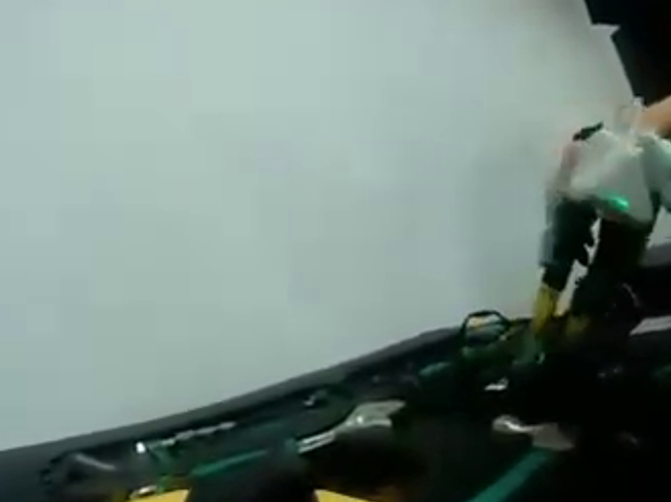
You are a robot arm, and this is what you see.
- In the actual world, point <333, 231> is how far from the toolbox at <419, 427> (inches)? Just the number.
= 22.1
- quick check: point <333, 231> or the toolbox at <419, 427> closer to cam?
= toolbox at <419, 427>
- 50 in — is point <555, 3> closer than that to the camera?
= No
